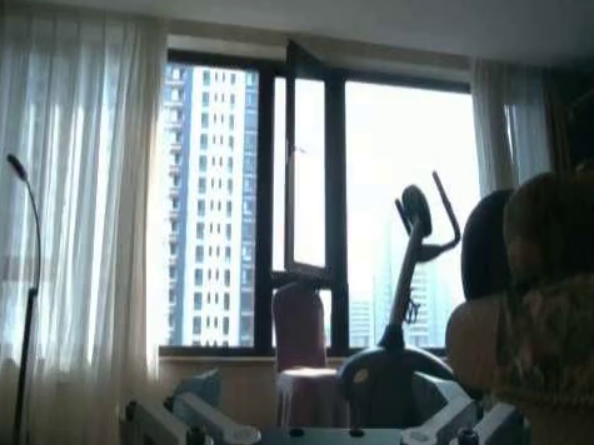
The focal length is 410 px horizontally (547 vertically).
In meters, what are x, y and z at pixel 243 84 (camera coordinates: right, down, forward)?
(-0.437, -0.834, 3.318)

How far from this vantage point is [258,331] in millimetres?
3005

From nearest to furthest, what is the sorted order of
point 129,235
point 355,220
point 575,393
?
point 575,393, point 129,235, point 355,220

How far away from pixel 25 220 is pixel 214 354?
55.25 inches

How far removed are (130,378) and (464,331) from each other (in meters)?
2.119

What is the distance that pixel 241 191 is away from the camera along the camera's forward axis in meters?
3.157

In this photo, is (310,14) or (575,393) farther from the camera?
(310,14)

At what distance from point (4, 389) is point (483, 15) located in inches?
146.28

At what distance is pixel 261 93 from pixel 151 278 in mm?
1416

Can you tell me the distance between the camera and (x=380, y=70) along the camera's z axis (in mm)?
3540

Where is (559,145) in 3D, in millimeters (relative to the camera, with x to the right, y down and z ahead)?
(2145, -470, 3334)

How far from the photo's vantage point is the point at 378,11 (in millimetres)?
2999

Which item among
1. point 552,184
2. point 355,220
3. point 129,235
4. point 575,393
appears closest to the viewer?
point 575,393

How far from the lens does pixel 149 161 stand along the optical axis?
282.4 cm

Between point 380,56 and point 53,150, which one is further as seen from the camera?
point 380,56

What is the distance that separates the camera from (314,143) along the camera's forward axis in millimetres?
3323

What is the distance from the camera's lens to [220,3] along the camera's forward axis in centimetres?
294.1

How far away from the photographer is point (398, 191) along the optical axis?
10.904 ft

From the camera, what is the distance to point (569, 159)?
326.7 centimetres

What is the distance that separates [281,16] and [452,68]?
1.506m

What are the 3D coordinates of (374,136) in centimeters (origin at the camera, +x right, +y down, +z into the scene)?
(64.7, -53.8, 344.2)

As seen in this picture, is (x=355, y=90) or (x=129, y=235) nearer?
(x=129, y=235)

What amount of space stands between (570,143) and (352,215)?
1.866 metres
